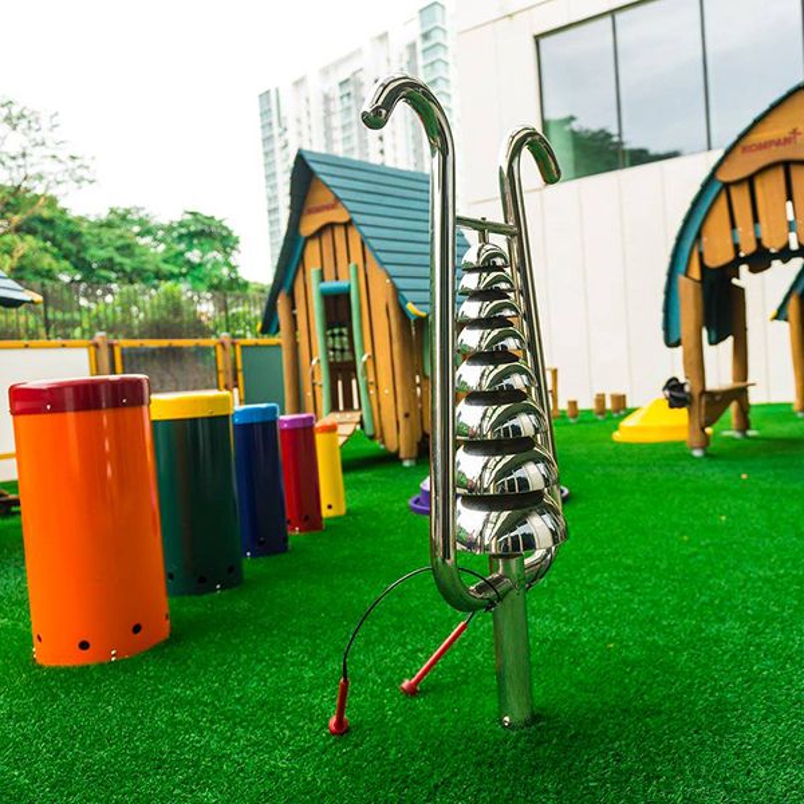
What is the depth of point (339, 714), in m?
1.90
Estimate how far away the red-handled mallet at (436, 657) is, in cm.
209.6
